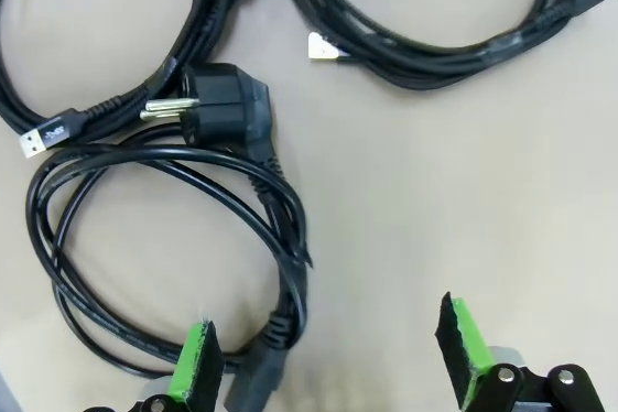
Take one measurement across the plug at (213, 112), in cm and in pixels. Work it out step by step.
Actual size ≈ 3.6 cm
Edge pixels: (204, 147), (226, 63)
Apparent size = √((226 − 204)² + (147 − 63)²) = 87 px
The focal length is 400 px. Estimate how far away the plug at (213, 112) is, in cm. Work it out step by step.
Distance = focal length × actual size / apparent size = 400 × 3.6 / 87 = 16.6 cm
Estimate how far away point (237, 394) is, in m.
0.194
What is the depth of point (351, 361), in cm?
22.5
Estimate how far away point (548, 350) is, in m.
0.211
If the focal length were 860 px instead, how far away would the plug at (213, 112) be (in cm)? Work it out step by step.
Distance = focal length × actual size / apparent size = 860 × 3.6 / 87 = 35.6 cm
